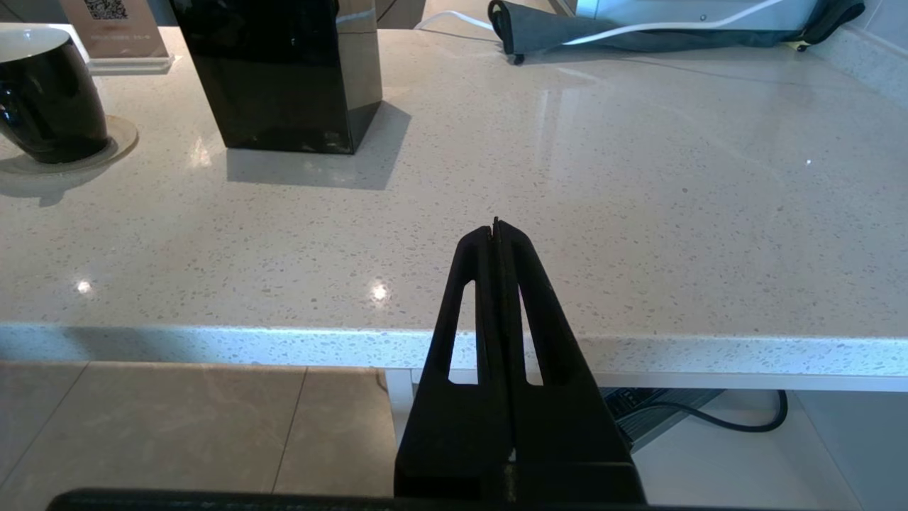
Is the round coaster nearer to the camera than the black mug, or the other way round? the black mug
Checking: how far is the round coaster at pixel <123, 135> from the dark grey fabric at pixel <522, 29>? 0.490 m
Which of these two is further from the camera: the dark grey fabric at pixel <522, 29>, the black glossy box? the dark grey fabric
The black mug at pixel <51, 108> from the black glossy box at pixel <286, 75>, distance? 0.201 m
